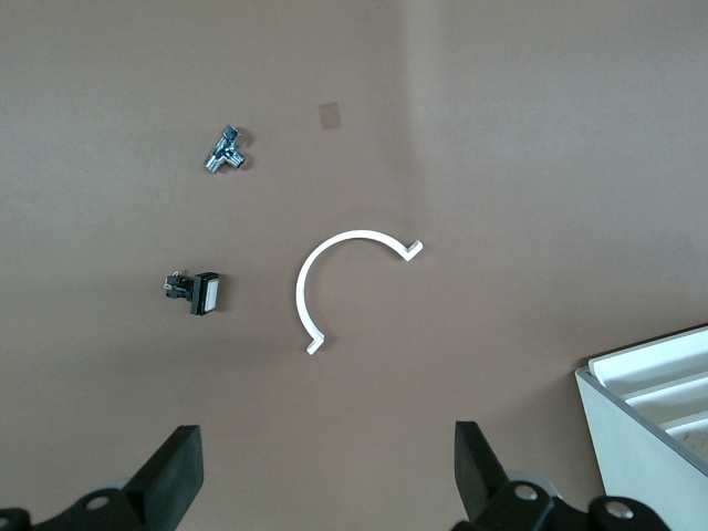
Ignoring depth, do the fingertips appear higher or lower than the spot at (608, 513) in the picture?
Higher.

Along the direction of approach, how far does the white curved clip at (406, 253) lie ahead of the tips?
Approx. 37.6 centimetres.

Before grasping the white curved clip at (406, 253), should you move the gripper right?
yes

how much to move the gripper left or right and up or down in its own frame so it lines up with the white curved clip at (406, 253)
Right by 7.1 centimetres / up by 5.0 centimetres.

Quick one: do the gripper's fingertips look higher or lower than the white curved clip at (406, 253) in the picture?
Lower.

